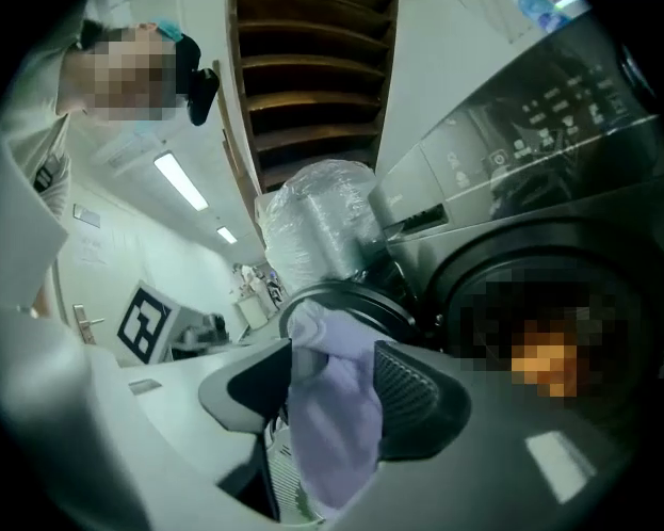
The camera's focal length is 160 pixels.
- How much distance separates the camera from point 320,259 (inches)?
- 21.1 in.
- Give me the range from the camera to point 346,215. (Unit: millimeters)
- 515 mm.
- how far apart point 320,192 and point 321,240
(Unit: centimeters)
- 15.9 cm.
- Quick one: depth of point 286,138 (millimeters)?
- 941 mm.
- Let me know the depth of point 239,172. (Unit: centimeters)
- 124.4 cm.
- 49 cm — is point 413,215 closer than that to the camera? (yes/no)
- Yes.
